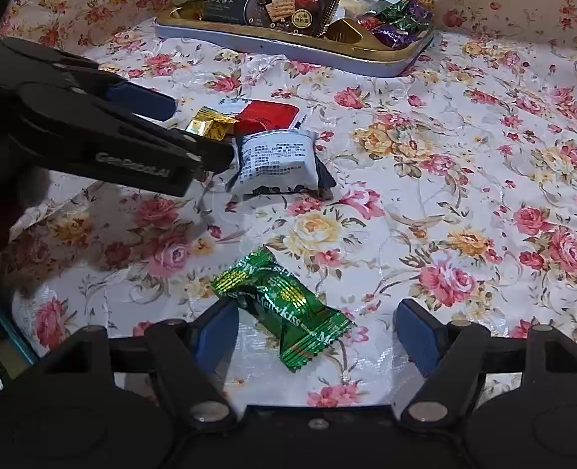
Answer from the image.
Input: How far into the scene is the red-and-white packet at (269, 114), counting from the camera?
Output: 9.9 in
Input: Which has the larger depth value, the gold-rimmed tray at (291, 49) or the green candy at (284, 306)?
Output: The gold-rimmed tray
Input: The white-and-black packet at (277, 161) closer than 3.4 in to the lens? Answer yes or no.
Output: No
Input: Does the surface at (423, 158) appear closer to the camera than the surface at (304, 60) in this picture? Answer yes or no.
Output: Yes
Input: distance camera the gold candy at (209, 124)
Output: 9.0 in
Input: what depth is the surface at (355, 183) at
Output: 8.6 in
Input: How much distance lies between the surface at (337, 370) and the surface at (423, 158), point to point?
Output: 6.1 in
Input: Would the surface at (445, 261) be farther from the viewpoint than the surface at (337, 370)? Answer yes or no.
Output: Yes
